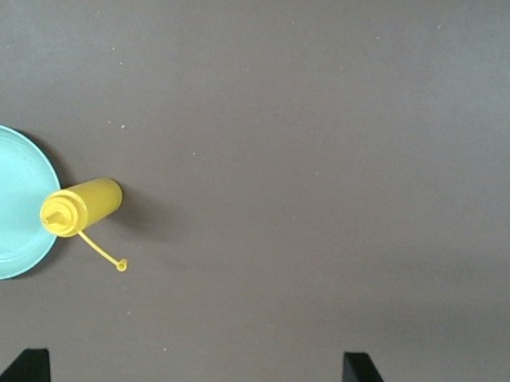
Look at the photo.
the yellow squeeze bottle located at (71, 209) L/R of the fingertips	left
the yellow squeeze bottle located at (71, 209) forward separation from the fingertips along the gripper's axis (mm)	321
